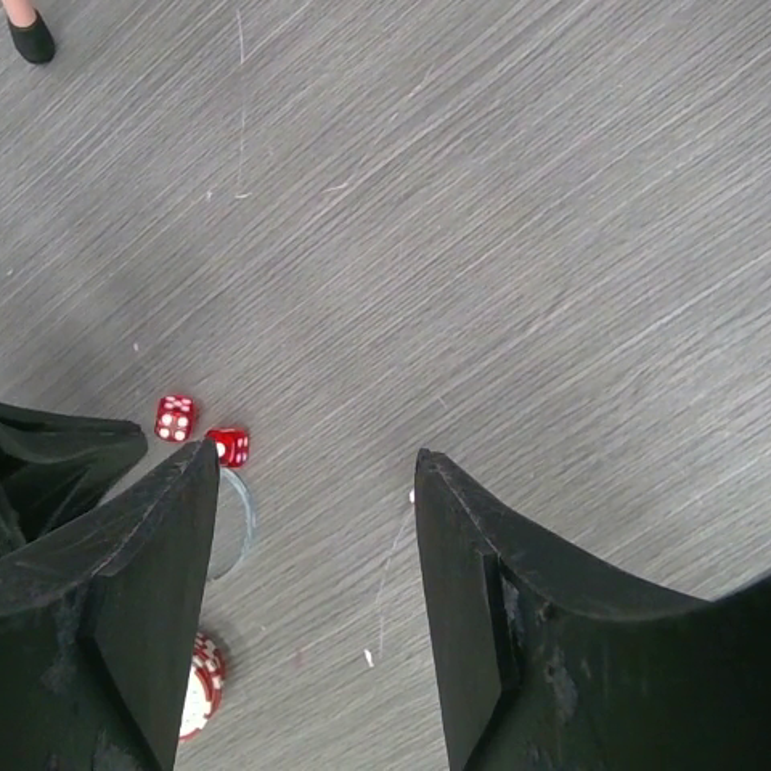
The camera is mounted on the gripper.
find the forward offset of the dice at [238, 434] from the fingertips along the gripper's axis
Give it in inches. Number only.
4.6

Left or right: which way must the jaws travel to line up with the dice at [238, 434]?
left

